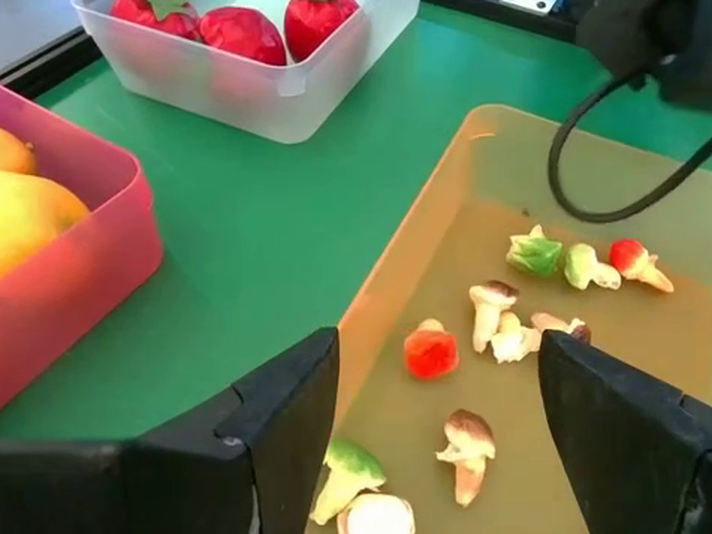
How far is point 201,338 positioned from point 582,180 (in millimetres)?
238

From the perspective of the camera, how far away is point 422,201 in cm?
24.1

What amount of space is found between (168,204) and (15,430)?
154mm

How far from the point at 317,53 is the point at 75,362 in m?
0.232

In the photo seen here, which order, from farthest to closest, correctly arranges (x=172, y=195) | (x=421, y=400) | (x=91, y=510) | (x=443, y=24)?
(x=443, y=24)
(x=172, y=195)
(x=421, y=400)
(x=91, y=510)

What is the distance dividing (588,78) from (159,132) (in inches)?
14.19

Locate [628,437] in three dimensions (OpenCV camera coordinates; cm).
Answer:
(4.0, 2.5, 6.8)

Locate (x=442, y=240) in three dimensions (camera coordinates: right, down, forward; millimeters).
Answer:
(54, -17, 303)

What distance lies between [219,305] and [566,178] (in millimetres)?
218

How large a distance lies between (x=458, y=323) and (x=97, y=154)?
21.7 centimetres

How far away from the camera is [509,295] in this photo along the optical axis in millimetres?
254

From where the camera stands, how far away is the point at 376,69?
0.420m

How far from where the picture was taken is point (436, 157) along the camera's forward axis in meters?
0.354

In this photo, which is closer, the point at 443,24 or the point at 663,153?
the point at 663,153

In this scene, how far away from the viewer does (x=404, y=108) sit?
0.388 meters

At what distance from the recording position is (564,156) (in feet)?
0.904

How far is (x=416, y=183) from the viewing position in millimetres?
338

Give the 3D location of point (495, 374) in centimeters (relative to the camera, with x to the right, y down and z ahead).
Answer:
(7.4, 5.7, 25.0)

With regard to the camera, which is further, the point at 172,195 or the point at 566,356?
the point at 172,195

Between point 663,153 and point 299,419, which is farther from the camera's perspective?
point 663,153

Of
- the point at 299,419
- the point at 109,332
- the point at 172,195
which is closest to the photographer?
the point at 299,419

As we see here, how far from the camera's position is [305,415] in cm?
8.7

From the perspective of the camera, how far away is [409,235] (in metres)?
0.239
